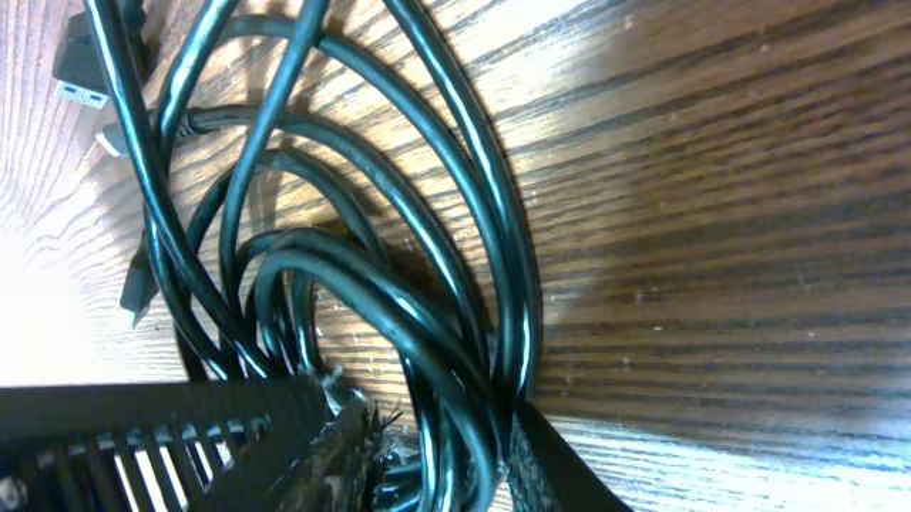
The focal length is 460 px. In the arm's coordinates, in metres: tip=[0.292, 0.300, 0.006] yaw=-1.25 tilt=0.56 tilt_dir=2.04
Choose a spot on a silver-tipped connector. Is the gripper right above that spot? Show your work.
Silver-tipped connector: at (83, 74)
Going straight down, the gripper lands at: (452, 420)
Error right in the picture ≈ -0.133 m
Error up in the picture ≈ 0.057 m
Picture right, in the arm's axes = (cos(yaw), sin(yaw)) = (cos(-1.25), sin(-1.25)) = (0.315, -0.949)
Picture up, in the arm's axes = (-sin(yaw), cos(yaw)) = (0.949, 0.315)
Move = error right × picture right + error up × picture up = -0.133 × (0.315, -0.949) + 0.057 × (0.949, 0.315) = (0.012, 0.144) m
Target = tip + move = (0.292, 0.300) + (0.012, 0.144) = (0.304, 0.444) m
Distance to move = √(0.012² + 0.144²) = 0.144 m
Lined up (within 0.02 m)? 0.144 ≥ 0.02, so no
